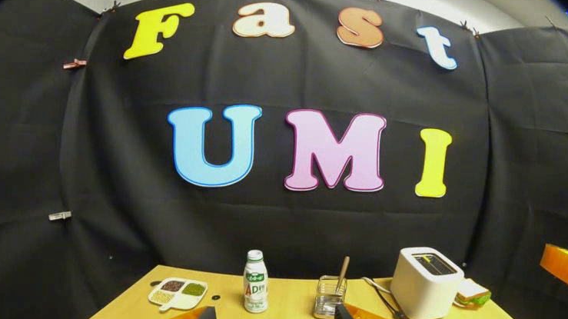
How far does the camera sit from the toaster seen at column 426, row 284? Report lengths in centimetres. Roughly is fine. Answer in JSON.

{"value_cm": 43}

From the toaster seen at column 426, row 284, how far is the spot at pixel column 124, row 170? Report lengths in centimetres. Roughly is fine. Answer in JSON.

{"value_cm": 105}

Looking at this photo, what's the depth of the spot at pixel column 124, row 170? Report lengths in centimetres. Roughly is fine. Answer in JSON.

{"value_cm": 79}

Which is further into the scene, the spot at pixel column 309, row 209 or the spot at pixel column 113, row 314? Answer in JSON.

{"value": "spot at pixel column 309, row 209"}

Between the spot at pixel column 309, row 209 and the spot at pixel column 82, row 203, how far is it? Report lengths in centimetres. Roughly is fine. Answer in JSON.

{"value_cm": 93}

At what distance from the camera does the spot at pixel column 460, row 225 appear? Report lengths in centimetres. Roughly is fine. Answer in JSON.

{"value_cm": 82}

The spot at pixel column 139, row 50: more than 40 cm from the lens or not? Answer in JSON.

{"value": true}

